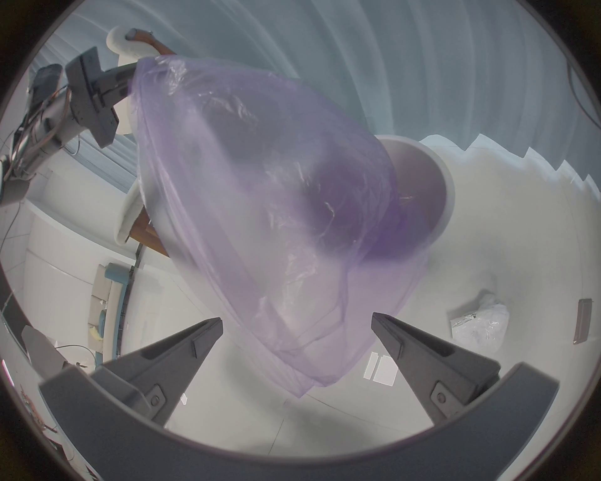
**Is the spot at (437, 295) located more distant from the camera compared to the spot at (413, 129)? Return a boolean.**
False

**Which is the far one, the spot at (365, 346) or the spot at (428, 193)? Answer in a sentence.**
Of the spot at (365, 346) and the spot at (428, 193), the camera is farther from the spot at (365, 346).

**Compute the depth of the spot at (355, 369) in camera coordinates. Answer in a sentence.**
The camera sees the spot at (355, 369) at a depth of 30.0 cm.

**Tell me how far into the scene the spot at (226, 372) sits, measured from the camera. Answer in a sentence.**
The spot at (226, 372) lies at roughly 46.2 cm from the camera.

